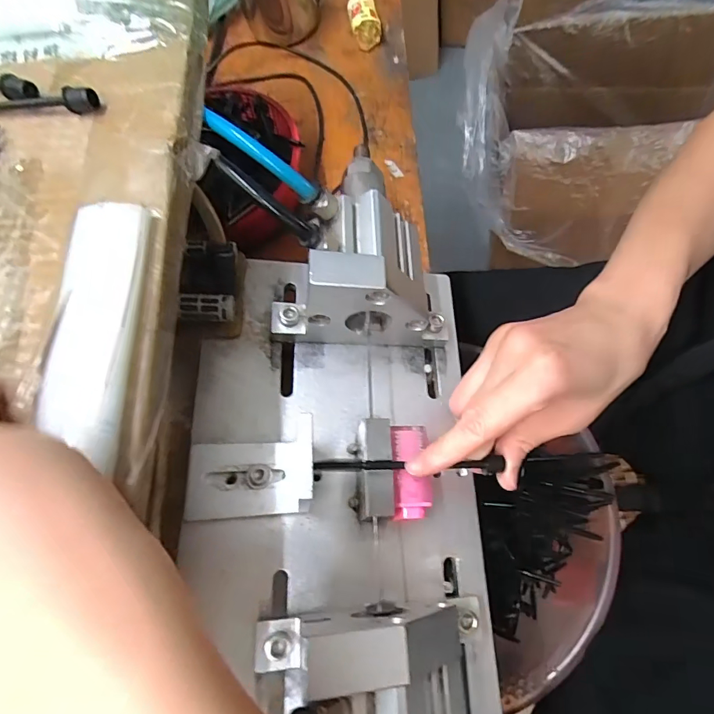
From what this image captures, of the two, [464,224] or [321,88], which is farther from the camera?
[464,224]

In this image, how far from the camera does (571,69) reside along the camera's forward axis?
86.3cm

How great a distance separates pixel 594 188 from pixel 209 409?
71.0 cm

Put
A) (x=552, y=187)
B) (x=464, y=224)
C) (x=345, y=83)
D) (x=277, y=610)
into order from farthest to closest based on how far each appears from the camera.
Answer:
(x=464, y=224), (x=552, y=187), (x=345, y=83), (x=277, y=610)

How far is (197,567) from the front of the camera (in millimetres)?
223

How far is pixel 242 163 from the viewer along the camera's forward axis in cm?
35.2

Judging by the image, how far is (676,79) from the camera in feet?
3.119

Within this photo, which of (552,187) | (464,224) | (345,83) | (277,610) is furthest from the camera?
(464,224)

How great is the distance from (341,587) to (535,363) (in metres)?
0.149

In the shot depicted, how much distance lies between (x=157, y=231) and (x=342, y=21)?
38.5 cm

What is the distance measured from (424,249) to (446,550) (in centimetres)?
21.3

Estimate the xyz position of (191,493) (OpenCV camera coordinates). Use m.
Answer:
(-0.082, 0.069, 0.234)

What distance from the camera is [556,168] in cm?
69.7

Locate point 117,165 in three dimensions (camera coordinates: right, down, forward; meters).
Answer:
(-0.102, -0.082, 0.210)

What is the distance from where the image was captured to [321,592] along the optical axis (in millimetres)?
227

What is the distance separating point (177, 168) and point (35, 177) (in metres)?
0.062

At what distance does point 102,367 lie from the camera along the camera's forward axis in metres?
0.169

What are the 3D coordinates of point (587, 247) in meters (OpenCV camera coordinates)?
(0.426, -0.200, 0.790)

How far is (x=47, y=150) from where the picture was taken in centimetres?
22.2

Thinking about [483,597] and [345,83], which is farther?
[345,83]

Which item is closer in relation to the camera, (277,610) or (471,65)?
(277,610)

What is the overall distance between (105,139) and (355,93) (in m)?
0.262

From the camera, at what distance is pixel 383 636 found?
0.163 metres
